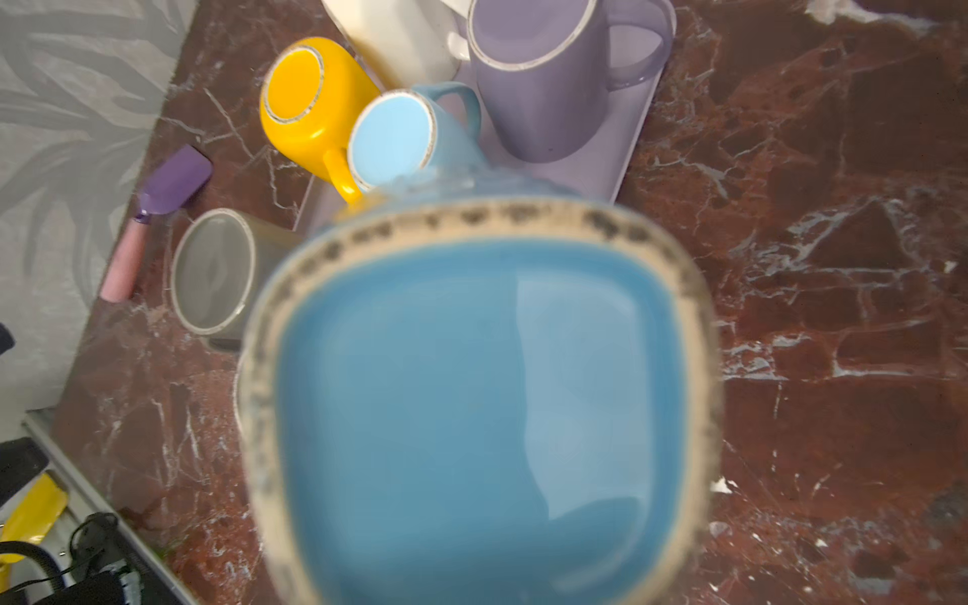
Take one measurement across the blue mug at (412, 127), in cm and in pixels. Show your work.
Real size ≈ 4.6 cm
Endpoints: (404, 89), (421, 169)
Size in the image = √((421 − 404)² + (169 − 89)²) = 82 px
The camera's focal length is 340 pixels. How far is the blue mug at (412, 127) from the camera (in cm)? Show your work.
Distance = focal length × real size / size in the image = 340 × 4.6 / 82 = 19.1 cm
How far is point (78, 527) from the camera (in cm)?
38.7
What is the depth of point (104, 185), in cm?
47.8
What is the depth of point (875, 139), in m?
0.202
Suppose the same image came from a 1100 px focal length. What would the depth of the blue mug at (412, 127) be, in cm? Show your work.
Distance = focal length × real size / size in the image = 1100 × 4.6 / 82 = 61.7 cm
